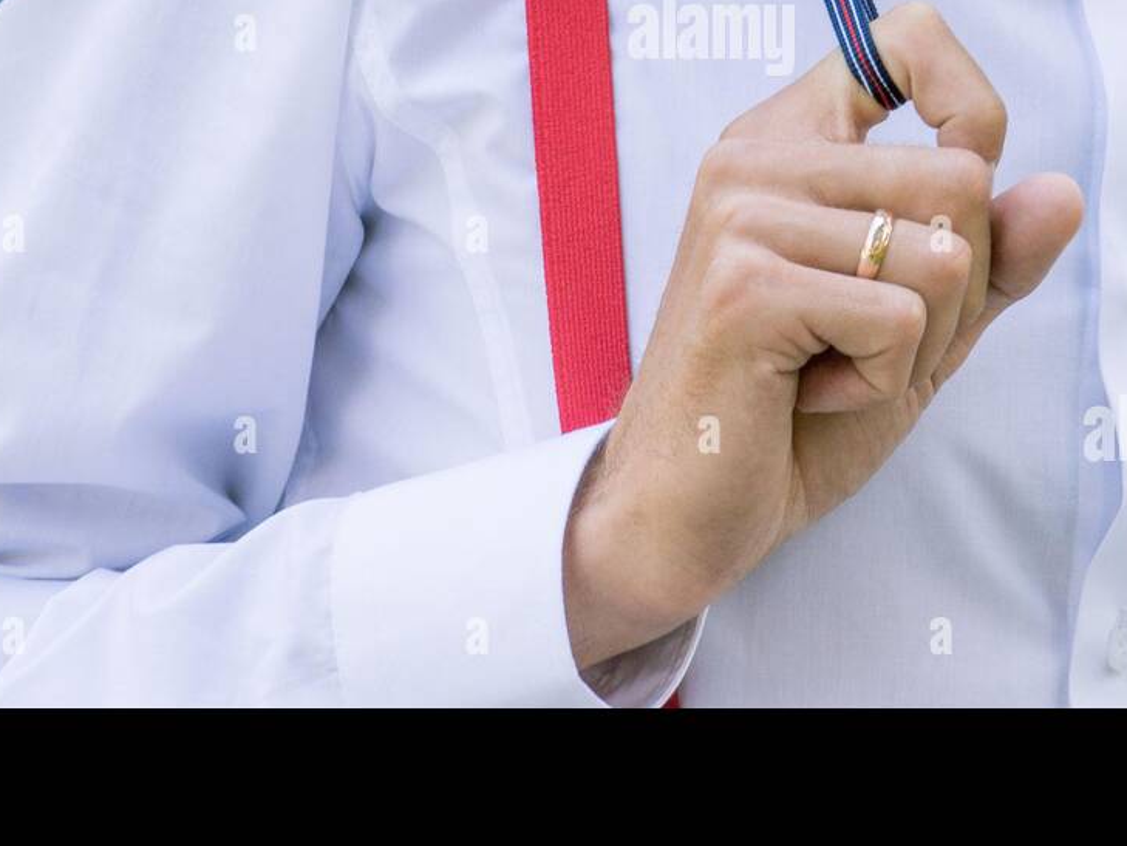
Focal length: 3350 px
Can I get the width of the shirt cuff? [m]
0.064 m or so.

